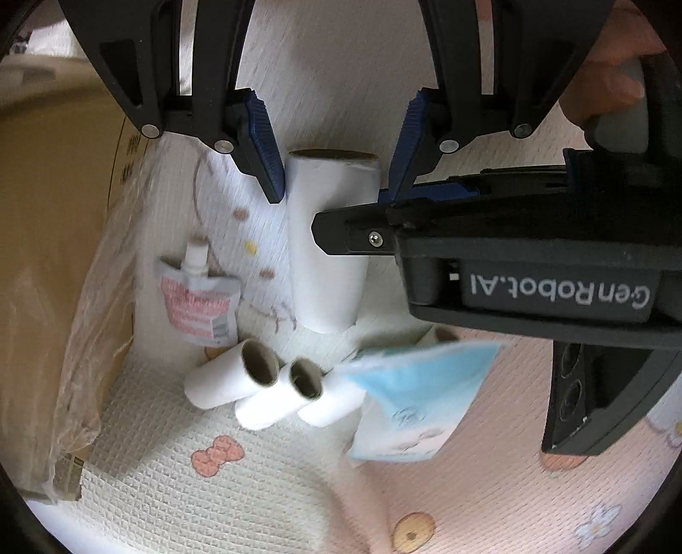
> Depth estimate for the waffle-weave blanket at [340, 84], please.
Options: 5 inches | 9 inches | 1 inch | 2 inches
5 inches
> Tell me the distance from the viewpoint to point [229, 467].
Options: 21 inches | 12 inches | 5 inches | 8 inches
8 inches
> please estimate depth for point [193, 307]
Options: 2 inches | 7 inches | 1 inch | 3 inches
7 inches
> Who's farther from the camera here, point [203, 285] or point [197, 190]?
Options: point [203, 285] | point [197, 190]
point [203, 285]
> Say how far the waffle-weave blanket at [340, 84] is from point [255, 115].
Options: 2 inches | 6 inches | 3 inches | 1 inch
3 inches
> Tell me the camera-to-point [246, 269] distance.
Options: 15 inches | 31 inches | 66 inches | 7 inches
7 inches
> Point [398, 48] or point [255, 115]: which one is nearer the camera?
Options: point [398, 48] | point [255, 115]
point [255, 115]
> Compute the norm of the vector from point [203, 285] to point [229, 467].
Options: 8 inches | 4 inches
8 inches
